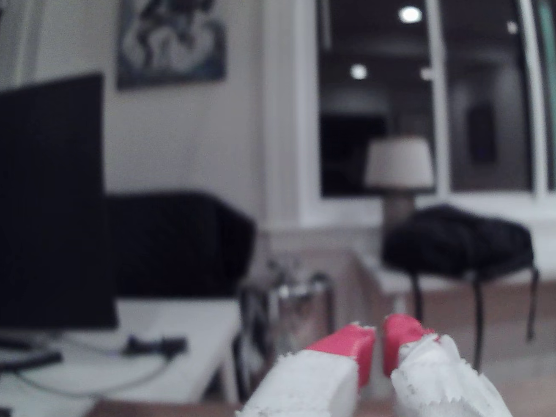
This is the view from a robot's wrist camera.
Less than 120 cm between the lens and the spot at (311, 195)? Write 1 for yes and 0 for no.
0
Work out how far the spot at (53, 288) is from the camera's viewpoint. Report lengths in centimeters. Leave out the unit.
61.9
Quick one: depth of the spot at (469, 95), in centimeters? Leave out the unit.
180.6
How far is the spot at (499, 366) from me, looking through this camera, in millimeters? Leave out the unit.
1819
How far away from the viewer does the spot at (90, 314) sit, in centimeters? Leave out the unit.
62.6
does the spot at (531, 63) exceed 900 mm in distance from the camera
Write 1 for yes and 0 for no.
1
